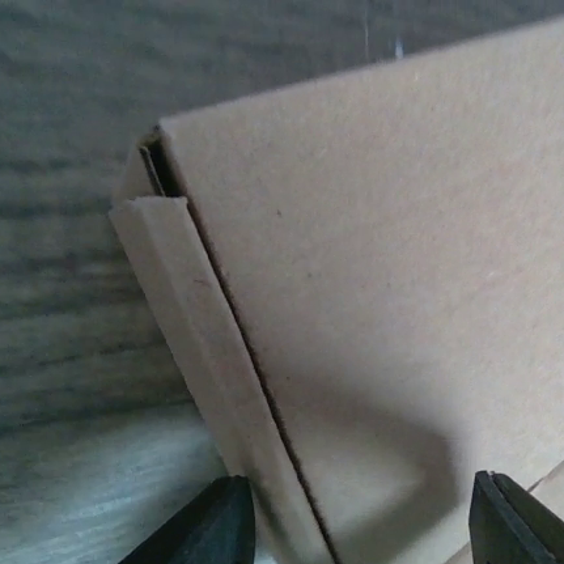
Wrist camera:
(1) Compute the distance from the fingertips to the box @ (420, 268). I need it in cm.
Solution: 4.5
